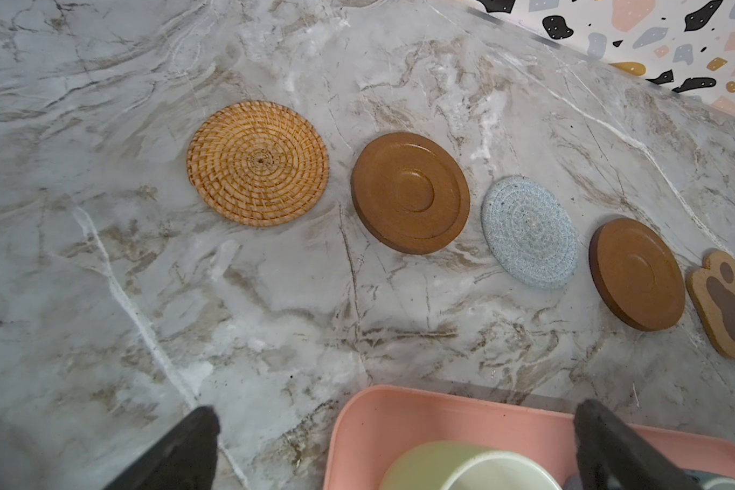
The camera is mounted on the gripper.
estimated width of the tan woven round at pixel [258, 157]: 10.7 cm.
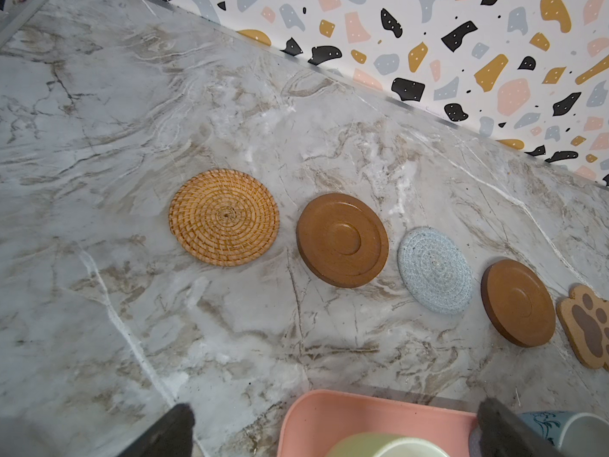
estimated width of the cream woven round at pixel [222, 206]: 10.6 cm.
